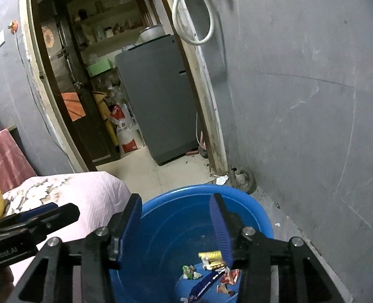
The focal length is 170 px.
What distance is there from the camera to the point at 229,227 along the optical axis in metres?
0.082

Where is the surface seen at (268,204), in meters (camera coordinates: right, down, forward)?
(0.402, 0.249, 0.732)

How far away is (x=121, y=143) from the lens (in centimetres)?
162.4

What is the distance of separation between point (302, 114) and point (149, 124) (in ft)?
3.041

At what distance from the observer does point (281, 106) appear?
48.4 centimetres

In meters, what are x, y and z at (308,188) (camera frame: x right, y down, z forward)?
(0.417, 0.120, 0.465)

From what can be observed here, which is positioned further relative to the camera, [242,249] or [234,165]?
[234,165]

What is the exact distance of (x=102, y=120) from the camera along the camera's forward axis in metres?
1.451

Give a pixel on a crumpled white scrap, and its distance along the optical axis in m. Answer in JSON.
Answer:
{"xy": [222, 179], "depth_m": 0.942}

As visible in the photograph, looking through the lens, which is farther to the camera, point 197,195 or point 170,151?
point 170,151

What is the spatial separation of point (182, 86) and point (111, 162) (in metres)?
1.027

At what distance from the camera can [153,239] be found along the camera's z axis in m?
0.337

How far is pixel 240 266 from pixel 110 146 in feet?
5.487

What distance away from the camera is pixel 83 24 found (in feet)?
4.209

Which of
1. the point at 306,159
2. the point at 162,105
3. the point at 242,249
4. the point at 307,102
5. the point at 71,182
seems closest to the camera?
the point at 242,249

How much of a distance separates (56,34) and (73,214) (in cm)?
178.1

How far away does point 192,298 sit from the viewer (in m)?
0.322

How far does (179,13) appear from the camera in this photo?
0.580 meters
